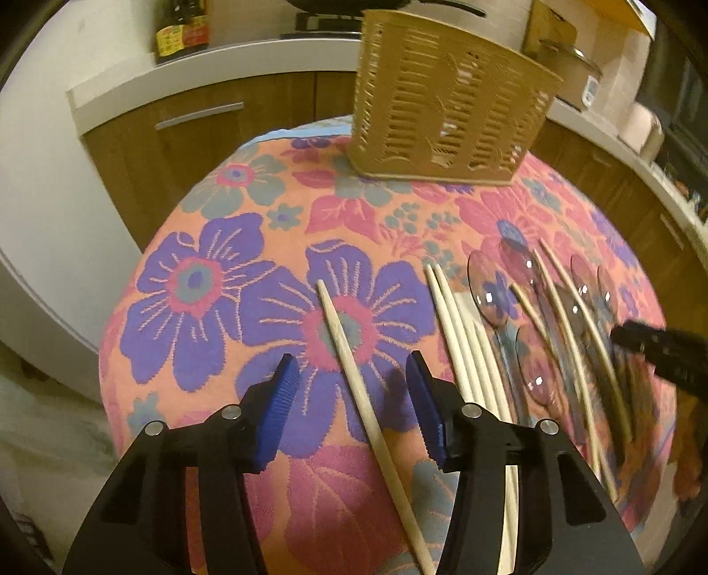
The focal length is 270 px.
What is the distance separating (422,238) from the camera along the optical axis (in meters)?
0.185

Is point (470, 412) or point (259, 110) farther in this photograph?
point (259, 110)

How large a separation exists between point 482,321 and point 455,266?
1.67 inches

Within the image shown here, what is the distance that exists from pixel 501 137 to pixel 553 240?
111mm

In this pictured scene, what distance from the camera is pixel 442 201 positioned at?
213 mm

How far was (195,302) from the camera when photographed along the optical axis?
0.454 ft

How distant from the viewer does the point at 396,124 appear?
0.179 meters

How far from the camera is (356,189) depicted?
0.681ft

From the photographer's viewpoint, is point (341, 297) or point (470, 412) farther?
point (341, 297)

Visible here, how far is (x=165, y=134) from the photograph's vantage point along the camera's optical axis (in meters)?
0.287

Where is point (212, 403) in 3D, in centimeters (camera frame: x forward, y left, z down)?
(11.1, 6.8, 5.3)

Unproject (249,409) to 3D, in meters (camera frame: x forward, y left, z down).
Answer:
(0.076, 0.033, 0.037)

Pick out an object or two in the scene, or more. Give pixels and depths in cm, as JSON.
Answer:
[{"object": "round tabletop", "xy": [199, 283], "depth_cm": 14.6}, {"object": "lone pale chopstick", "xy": [354, 376], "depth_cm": 12.5}, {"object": "slatted tan basket", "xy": [443, 102], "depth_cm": 16.2}]

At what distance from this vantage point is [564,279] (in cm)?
18.0

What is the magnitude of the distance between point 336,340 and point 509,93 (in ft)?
0.775

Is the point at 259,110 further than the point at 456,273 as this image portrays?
Yes

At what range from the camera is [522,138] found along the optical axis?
200mm

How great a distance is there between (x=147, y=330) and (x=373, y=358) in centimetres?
13.2
